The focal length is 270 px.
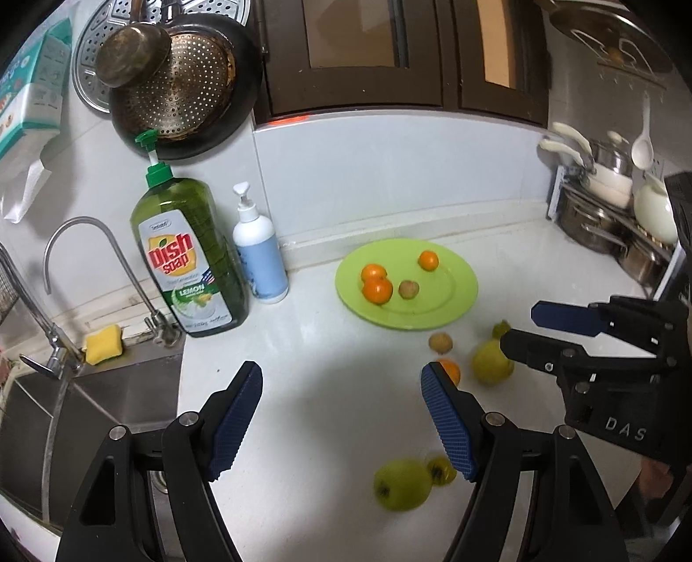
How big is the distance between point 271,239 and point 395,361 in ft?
0.740

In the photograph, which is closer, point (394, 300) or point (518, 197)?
point (394, 300)

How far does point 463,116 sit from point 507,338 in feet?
1.589

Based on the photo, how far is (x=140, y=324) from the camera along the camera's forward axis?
0.390 meters

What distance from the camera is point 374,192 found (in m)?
0.454

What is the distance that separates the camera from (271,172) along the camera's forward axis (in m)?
0.379

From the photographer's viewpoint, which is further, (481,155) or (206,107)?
(481,155)

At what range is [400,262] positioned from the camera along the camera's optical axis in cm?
45.8

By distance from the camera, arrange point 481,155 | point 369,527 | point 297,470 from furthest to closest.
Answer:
1. point 481,155
2. point 297,470
3. point 369,527

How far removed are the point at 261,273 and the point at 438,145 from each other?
377 millimetres

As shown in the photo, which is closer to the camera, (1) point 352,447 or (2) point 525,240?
(1) point 352,447

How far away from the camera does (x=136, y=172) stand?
0.294m

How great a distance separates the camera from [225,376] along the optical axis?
305 mm

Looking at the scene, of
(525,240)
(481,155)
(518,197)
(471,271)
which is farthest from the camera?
(518,197)

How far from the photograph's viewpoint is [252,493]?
0.619 ft

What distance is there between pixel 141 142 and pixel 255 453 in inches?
14.44

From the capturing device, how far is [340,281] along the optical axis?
406mm

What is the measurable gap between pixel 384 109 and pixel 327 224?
24.3 cm

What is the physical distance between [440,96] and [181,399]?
2.240 feet

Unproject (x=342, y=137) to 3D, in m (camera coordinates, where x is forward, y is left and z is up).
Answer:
(0.380, 0.004, 0.225)

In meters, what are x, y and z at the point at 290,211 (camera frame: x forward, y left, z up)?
(0.429, 0.090, 0.115)

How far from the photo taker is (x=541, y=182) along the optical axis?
549 mm

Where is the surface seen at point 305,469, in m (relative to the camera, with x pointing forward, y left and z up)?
(0.211, 0.039, -0.181)
